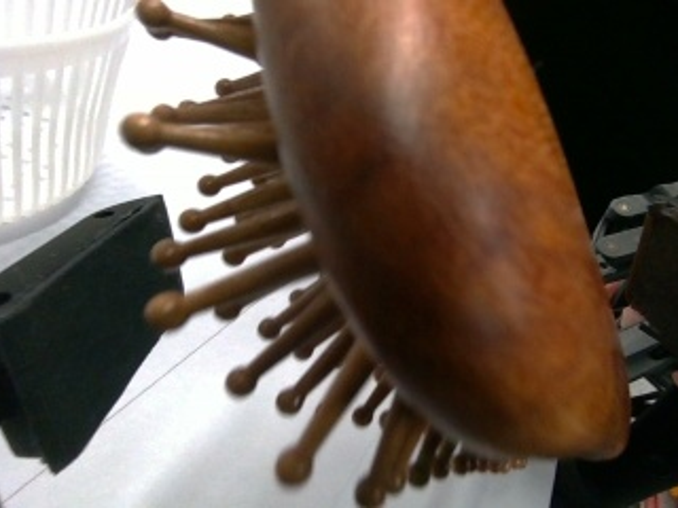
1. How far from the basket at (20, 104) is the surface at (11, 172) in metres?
0.033
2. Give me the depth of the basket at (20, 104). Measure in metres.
0.160
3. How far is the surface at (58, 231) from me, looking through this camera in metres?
0.217
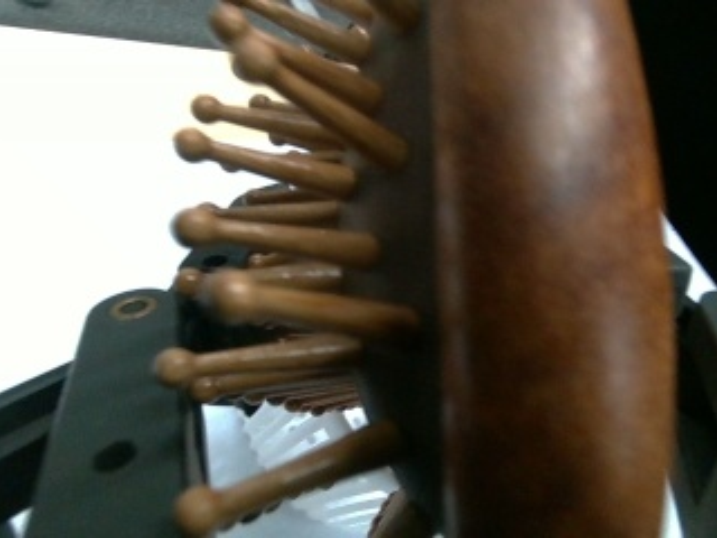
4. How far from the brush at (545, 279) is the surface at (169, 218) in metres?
0.218
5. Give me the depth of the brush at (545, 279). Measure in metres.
0.046
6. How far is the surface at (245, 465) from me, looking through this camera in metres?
0.190
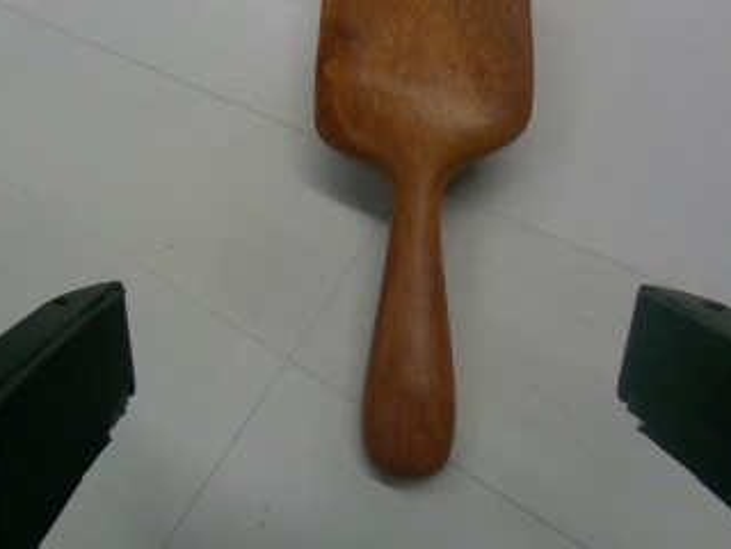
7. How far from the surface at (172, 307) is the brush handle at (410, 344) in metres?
0.102
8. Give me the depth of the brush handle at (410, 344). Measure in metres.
0.161
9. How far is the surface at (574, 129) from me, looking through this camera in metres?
0.214
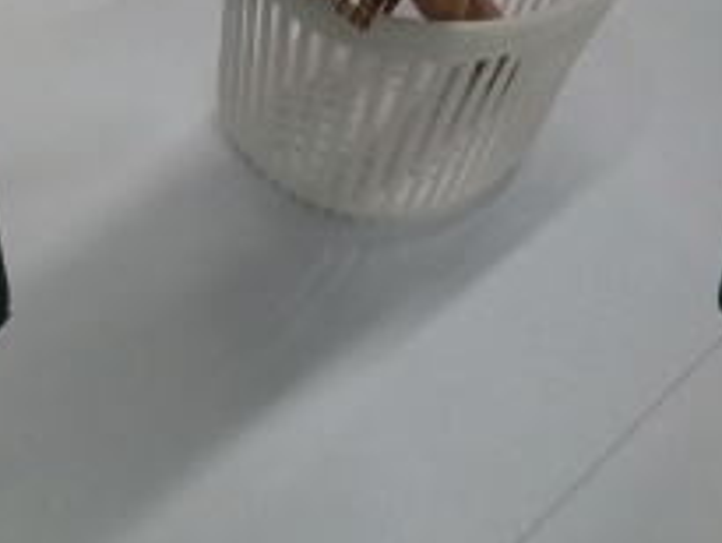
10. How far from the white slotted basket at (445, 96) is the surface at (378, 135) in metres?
0.025
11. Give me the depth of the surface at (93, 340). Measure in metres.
0.219
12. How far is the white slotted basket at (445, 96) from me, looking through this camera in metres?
0.205
